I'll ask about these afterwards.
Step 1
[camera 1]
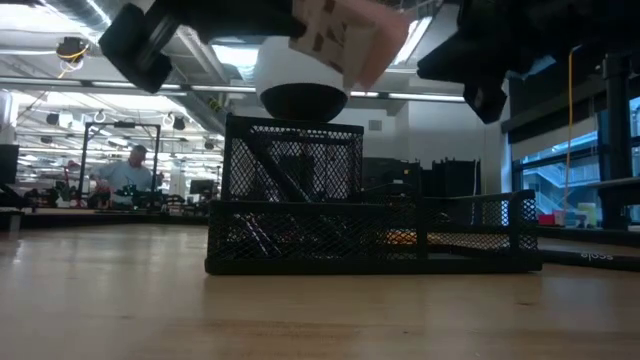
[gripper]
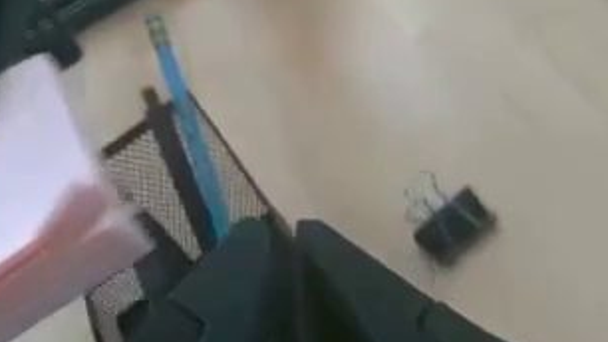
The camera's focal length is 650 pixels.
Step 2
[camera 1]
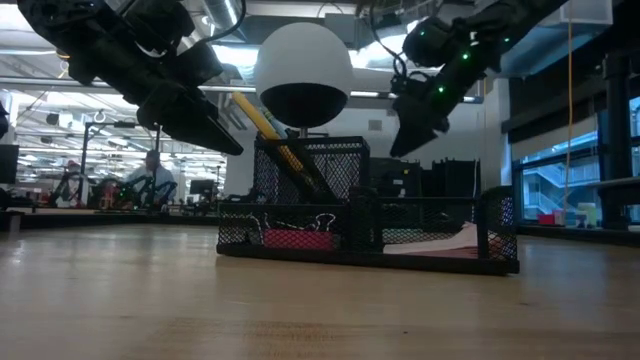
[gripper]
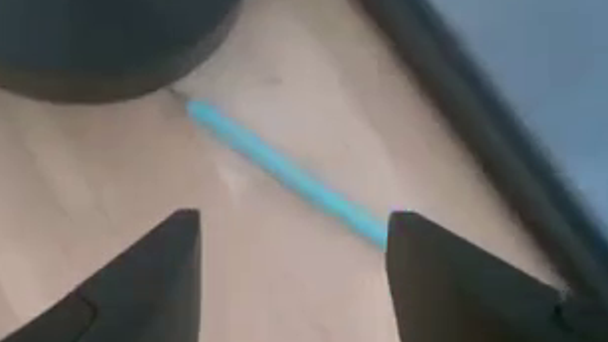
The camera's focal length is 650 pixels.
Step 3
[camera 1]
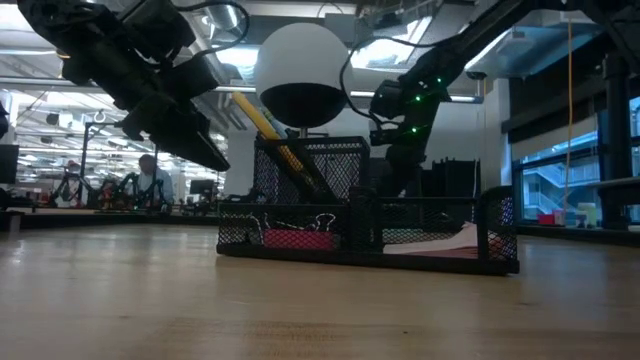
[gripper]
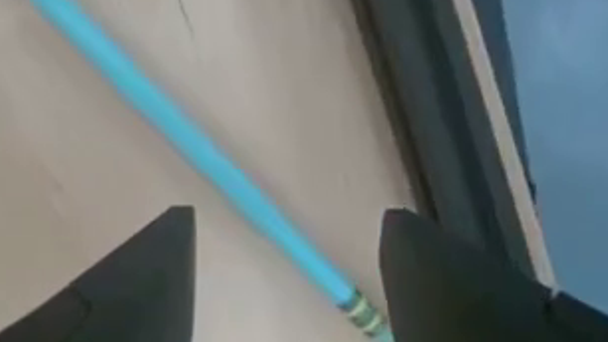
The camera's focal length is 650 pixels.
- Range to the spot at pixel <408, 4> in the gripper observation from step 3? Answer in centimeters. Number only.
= 16.6
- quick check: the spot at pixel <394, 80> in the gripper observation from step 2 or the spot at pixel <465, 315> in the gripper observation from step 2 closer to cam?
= spot at pixel <465, 315> in the gripper observation from step 2
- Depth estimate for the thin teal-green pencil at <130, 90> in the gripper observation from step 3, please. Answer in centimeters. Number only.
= 16.1
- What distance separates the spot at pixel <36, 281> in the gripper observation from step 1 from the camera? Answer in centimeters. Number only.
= 16.1
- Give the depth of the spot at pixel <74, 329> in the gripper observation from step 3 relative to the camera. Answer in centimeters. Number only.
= 6.4
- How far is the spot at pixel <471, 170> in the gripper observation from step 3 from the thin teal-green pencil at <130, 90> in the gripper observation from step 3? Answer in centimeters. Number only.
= 9.1
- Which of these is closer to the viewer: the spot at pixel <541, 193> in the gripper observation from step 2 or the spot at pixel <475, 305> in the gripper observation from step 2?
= spot at pixel <475, 305> in the gripper observation from step 2
